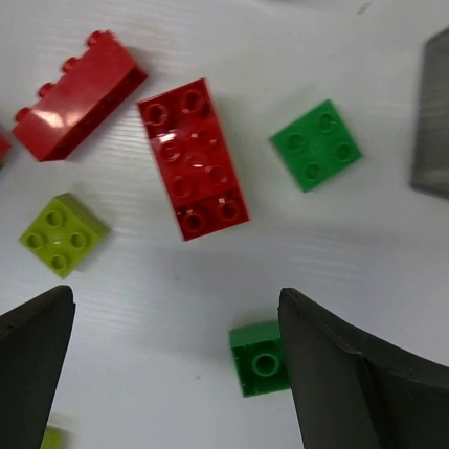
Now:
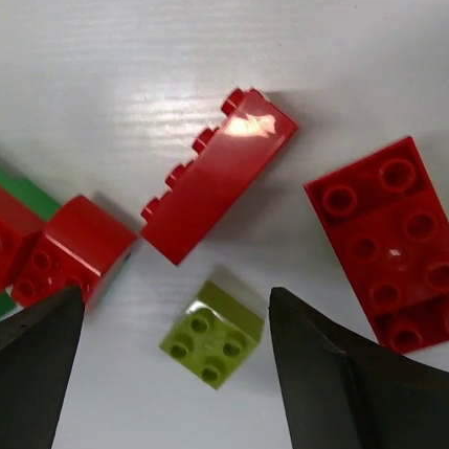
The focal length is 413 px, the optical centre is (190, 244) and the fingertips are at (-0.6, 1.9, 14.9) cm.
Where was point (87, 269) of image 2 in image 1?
out of view
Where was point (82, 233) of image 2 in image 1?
out of view
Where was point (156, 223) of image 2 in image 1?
[26, 125]
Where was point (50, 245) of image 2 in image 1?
out of view
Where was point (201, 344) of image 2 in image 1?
[53, 236]
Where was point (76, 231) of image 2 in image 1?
out of view
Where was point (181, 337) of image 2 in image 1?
[37, 229]
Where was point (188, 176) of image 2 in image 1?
[54, 92]
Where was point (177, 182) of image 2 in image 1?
[44, 96]
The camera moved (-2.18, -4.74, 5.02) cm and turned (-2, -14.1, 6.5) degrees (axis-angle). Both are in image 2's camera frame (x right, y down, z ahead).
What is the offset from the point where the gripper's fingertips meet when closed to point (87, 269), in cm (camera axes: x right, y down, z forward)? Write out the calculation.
Same point in image 1: out of view, so can't triangulate
Estimated depth ≈ 16.2 cm
Right of the camera = (x - centre x) × depth / focal length = (87 - 190) × 16.2 / 413 = -4.0 cm
Down from the camera = (y - centre y) × depth / focal length = (269 - 244) × 16.2 / 413 = 1.0 cm
From the fingertips = (right, down, depth) - fingertips = (-4.0, 1.0, 16.2) - (-0.6, 1.9, 14.9) = (-3.4, -0.9, 1.3) cm
Would closing now pinch that exact spot? maybe
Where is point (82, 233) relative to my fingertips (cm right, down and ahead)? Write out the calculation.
Same point in image 1: out of view, so can't triangulate
Estimated depth ≈ 16.5 cm
Right of the camera = (x - centre x) × depth / focal length = (82 - 190) × 16.5 / 413 = -4.3 cm
Down from the camera = (y - centre y) × depth / focal length = (233 - 244) × 16.5 / 413 = -0.4 cm
From the fingertips = (right, down, depth) - fingertips = (-4.3, -0.4, 16.5) - (-0.6, 1.9, 14.9) = (-3.7, -2.3, 1.6) cm
Would closing now pinch that exact spot? no
